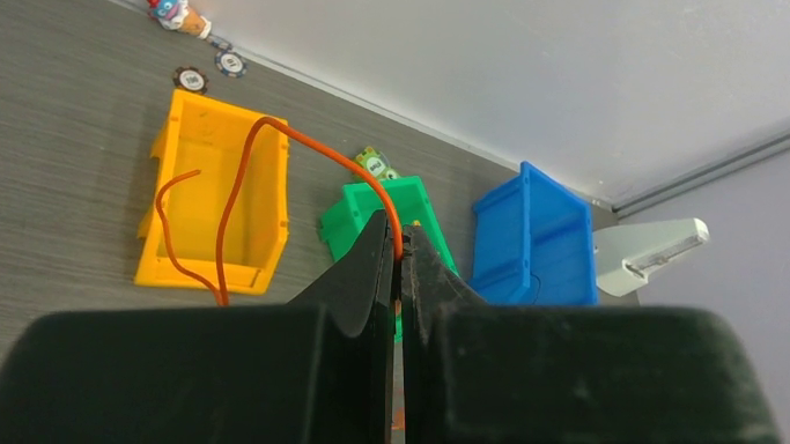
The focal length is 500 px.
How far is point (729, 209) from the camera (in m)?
0.952
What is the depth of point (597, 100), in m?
0.797
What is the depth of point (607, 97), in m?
0.795
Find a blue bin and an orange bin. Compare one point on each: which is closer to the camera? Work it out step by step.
Blue bin: at (553, 217), depth ≈ 81.5 cm
Orange bin: at (201, 137), depth ≈ 54.4 cm
Depths: 54.4 < 81.5
Closer to the camera: orange bin
